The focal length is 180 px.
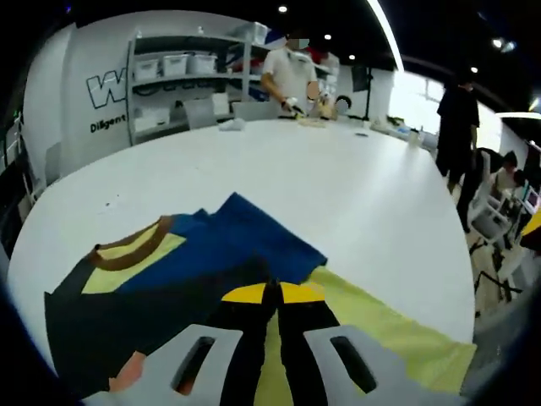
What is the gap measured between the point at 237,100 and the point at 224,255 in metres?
3.129

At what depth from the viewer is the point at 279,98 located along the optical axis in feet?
3.926

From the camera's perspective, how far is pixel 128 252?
156mm

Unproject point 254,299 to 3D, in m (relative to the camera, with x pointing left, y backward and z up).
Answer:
(0.010, -0.083, -0.050)

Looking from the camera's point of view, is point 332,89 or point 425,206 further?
point 332,89

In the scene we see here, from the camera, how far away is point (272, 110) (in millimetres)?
1330

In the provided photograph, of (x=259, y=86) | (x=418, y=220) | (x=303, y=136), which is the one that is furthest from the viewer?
(x=259, y=86)

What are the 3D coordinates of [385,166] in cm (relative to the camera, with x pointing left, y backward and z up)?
(-36.7, -50.0, 11.9)

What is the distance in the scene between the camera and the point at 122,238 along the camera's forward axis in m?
0.176

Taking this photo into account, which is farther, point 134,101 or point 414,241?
point 134,101

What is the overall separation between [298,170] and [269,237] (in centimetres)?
24.2

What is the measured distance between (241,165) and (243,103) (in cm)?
96.6

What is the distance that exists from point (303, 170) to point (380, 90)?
5.683 meters

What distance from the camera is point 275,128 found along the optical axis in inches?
34.66

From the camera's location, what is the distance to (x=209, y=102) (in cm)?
177.9

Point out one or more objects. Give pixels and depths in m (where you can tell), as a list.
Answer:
- yellow-green template (397, 334)
- white bench (338, 185): 0.347 m
- garment (211, 262): 0.168 m

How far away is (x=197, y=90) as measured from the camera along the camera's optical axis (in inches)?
83.79

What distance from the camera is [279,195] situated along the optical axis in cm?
30.0
